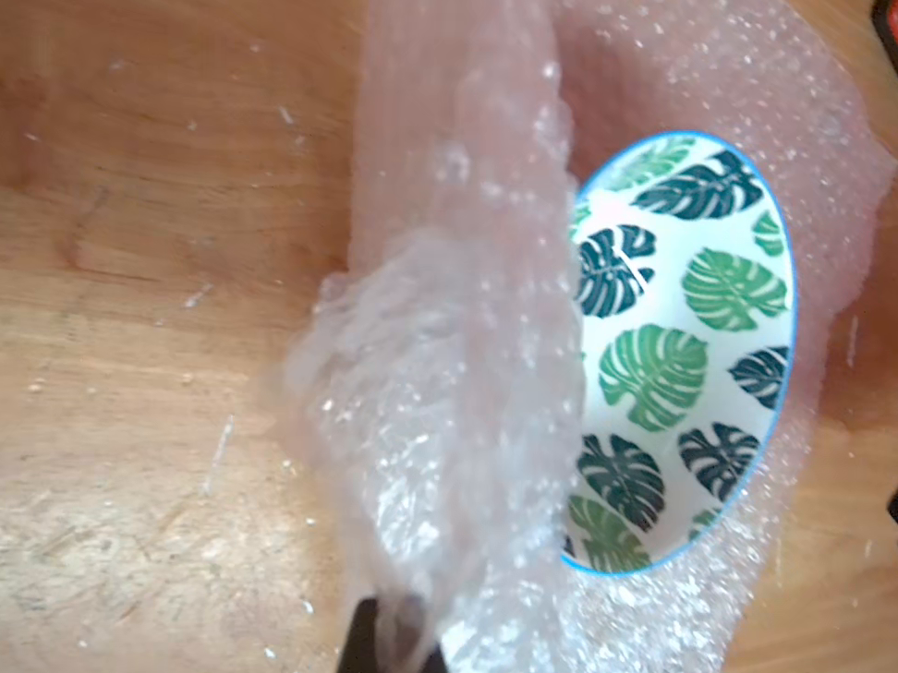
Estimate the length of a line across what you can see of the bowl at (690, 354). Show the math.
True size ≈ 13.1 cm
Opposite edges: (677, 553), (687, 132)
Apparent size = √((687 - 677)² + (553 - 132)²) = 421 px
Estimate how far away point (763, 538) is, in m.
0.333
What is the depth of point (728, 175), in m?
0.199
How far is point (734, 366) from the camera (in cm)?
22.2
